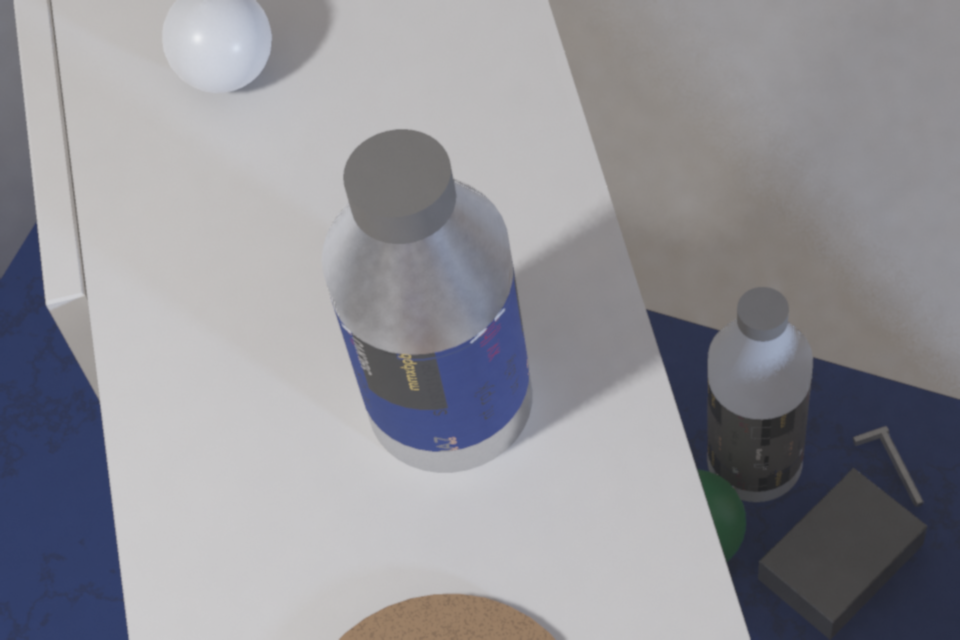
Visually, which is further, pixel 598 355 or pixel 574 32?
pixel 574 32

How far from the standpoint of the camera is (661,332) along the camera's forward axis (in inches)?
51.67

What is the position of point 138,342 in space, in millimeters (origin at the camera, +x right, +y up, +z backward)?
(-118, -8, -645)

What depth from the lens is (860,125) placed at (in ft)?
7.816

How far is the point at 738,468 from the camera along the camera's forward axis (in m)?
1.202

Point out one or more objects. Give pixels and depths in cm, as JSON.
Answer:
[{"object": "ball", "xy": [216, 42], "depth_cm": 66.8}, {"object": "bottle", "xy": [428, 306], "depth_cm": 52.8}]

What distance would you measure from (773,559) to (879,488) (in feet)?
0.280

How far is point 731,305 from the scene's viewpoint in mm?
2261

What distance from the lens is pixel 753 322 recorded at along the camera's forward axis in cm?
108.7

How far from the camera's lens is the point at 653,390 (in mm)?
615

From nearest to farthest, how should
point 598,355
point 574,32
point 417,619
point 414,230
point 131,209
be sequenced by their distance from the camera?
point 414,230
point 417,619
point 598,355
point 131,209
point 574,32

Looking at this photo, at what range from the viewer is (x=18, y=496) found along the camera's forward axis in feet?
4.249

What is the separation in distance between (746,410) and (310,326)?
542 millimetres

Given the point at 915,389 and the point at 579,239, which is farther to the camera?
the point at 915,389

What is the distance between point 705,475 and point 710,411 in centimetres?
4.1

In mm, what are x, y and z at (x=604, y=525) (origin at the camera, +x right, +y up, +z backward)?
(39, -65, -591)

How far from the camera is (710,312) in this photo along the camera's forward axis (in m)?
2.259

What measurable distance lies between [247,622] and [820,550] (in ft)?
2.182
